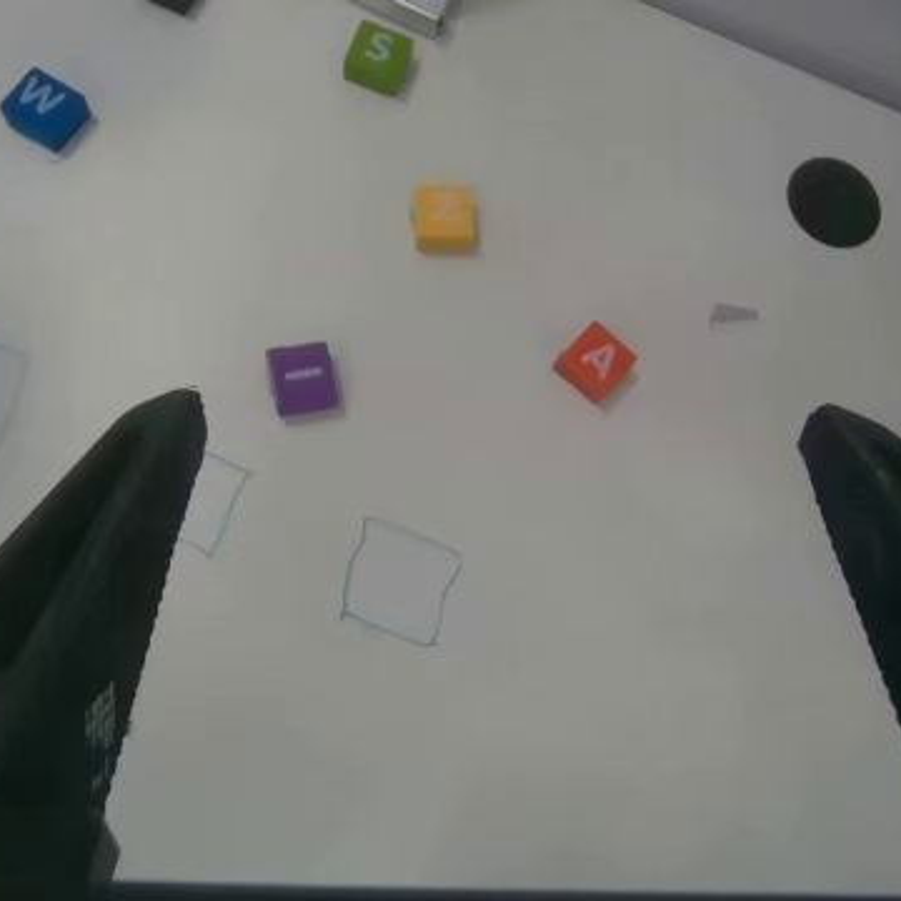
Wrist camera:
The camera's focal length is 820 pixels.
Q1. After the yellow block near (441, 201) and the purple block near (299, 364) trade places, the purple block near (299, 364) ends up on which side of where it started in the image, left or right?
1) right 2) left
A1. 1

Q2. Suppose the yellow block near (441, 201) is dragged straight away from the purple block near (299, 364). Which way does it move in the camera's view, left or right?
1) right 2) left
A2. 1

